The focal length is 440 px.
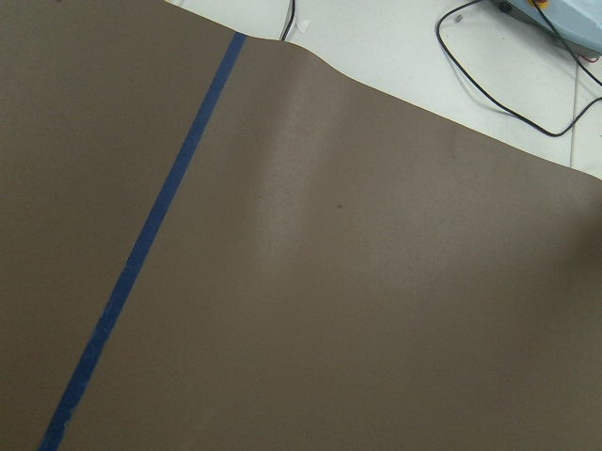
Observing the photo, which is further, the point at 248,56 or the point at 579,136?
the point at 579,136

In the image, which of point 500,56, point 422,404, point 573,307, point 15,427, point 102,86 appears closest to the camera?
point 15,427

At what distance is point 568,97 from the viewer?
1.901ft

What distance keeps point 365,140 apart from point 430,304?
0.462ft

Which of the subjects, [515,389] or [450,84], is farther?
[450,84]

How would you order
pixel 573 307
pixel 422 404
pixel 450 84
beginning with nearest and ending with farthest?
pixel 422 404, pixel 573 307, pixel 450 84

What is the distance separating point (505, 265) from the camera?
1.154ft

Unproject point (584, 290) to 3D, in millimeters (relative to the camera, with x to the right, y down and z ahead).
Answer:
(234, 52, 361)

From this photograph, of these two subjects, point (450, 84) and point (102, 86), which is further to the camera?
point (450, 84)

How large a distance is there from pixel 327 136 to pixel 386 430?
0.722 feet

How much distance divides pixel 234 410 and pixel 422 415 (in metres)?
0.127

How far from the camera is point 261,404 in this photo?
276 mm

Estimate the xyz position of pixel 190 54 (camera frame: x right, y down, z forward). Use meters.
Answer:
(-0.088, -0.138, 0.347)

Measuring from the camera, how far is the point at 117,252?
28.6 cm

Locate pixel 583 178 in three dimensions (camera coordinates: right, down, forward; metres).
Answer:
(0.259, -0.045, 0.400)

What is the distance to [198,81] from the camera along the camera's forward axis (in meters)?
0.341

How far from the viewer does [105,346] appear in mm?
267

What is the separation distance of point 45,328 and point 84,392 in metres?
0.045

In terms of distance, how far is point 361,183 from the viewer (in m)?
0.346

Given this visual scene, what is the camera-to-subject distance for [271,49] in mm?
367

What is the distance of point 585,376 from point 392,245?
0.180 meters

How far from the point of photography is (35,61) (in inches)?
12.39

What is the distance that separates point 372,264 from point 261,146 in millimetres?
124
